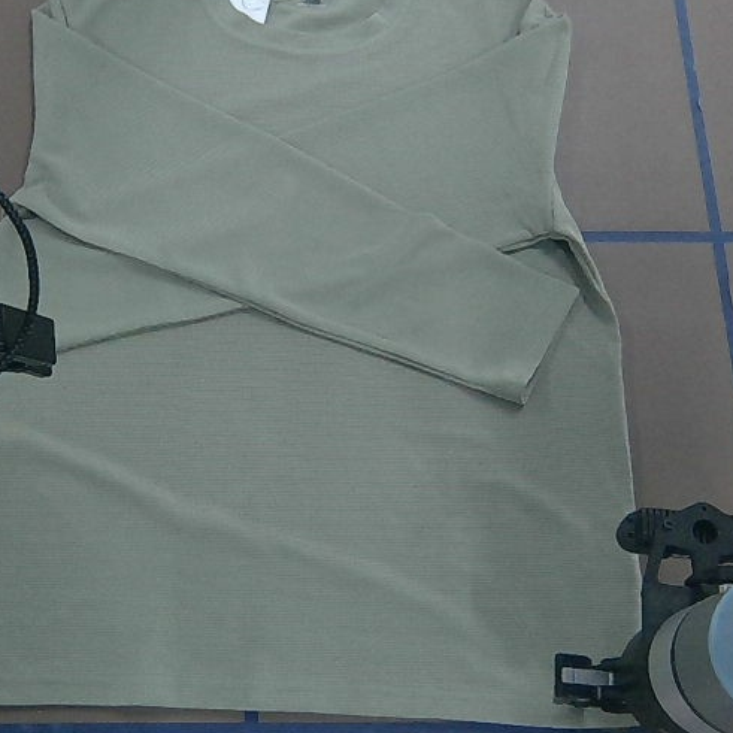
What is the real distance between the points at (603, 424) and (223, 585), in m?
0.33
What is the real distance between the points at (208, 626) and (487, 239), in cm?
39.6
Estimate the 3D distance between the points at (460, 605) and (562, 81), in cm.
47.9
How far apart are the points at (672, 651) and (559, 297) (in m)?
0.38
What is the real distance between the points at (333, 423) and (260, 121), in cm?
28.7
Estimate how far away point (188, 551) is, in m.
0.80
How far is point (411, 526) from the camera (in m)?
0.81
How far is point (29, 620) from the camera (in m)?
0.78
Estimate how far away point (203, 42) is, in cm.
96.8
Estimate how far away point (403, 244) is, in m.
0.88
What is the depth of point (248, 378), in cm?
85.2
